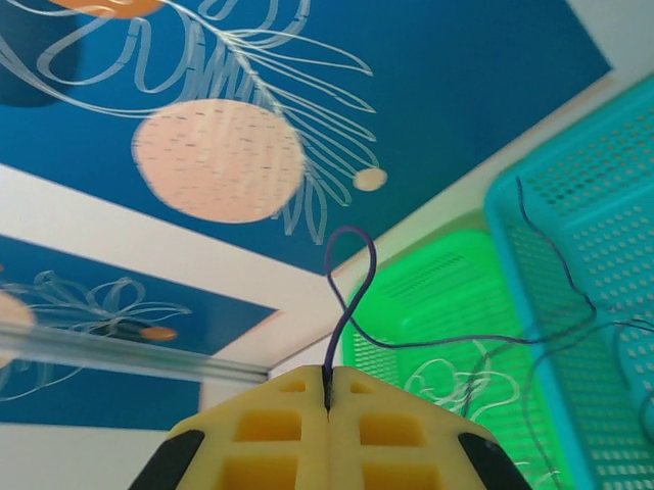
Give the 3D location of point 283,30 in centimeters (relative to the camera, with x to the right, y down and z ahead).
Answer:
(-3.2, -16.5, 30.5)

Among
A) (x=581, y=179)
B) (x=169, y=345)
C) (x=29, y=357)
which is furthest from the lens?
(x=169, y=345)

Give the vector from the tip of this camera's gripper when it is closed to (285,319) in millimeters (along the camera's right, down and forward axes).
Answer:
(-71, 97, 616)

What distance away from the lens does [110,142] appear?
37.5cm

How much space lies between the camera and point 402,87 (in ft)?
1.162

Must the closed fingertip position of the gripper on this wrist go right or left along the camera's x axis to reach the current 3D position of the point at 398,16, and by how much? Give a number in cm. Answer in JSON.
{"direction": "right", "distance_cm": 5.4}

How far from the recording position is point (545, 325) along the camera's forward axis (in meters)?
0.373

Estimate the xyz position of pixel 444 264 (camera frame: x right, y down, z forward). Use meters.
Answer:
(0.151, 0.025, 0.510)

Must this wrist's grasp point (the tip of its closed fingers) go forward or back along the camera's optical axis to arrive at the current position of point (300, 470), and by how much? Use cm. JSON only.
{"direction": "back", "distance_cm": 3.9}

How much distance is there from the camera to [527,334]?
366 millimetres

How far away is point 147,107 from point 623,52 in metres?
0.416

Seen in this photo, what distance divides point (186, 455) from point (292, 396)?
0.023m

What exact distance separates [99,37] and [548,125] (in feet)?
1.344

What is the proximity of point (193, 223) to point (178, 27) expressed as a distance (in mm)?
233

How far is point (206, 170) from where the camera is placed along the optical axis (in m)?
0.415

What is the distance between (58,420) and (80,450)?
0.060 metres

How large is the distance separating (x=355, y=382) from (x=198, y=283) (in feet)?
1.789

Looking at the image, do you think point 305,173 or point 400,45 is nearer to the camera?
point 400,45

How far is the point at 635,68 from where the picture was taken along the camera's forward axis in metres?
0.358

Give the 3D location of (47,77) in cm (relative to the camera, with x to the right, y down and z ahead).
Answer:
(-22.3, -13.5, 31.9)

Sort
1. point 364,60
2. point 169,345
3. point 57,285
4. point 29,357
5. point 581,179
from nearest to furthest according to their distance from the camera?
point 364,60, point 581,179, point 57,285, point 29,357, point 169,345

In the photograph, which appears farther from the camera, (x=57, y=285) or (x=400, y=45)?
(x=57, y=285)

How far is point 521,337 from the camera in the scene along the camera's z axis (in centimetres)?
37.2

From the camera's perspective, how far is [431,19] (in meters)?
0.308

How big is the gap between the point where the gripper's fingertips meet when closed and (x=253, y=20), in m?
0.292

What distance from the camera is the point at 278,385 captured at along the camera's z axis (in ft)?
0.263

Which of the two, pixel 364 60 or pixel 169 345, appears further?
pixel 169 345
